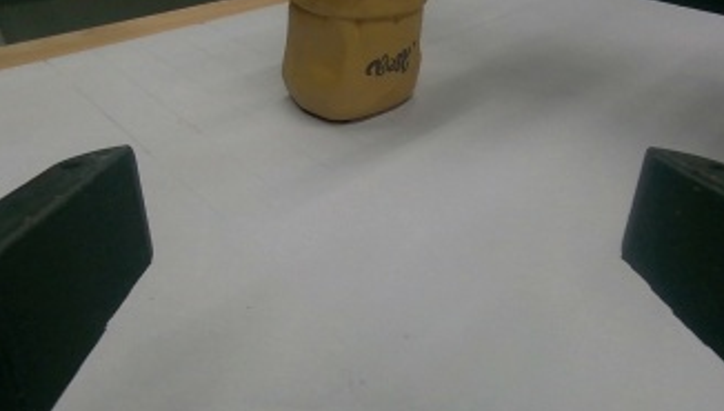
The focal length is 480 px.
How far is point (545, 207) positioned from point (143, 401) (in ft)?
0.60

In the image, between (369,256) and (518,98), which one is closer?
(369,256)

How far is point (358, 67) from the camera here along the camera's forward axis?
25.7cm

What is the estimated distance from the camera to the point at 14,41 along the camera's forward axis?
4.594 ft

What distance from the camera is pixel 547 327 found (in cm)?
17.4

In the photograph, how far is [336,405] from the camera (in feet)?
0.49

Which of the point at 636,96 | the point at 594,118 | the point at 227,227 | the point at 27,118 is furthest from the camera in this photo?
the point at 636,96

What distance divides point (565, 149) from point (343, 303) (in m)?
0.17

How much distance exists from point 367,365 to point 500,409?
4.4cm

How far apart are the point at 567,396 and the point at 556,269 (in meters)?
0.06

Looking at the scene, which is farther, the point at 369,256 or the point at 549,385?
the point at 369,256

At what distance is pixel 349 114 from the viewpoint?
10.74 inches

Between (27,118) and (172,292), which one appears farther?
(27,118)

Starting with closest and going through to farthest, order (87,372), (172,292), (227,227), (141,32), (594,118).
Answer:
(87,372), (172,292), (227,227), (594,118), (141,32)

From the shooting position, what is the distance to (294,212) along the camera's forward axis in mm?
217

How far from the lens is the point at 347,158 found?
251 millimetres

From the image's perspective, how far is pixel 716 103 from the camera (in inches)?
12.79

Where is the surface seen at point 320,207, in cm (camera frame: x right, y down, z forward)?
(-1.9, 0.1, 22.1)

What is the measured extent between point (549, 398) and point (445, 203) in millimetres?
98

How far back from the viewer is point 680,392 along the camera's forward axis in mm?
157

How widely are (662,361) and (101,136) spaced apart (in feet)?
0.90

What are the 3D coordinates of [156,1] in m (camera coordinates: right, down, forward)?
(-0.704, -0.701, 1.630)

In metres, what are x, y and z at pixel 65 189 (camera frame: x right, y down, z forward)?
(-0.041, -0.002, 0.066)
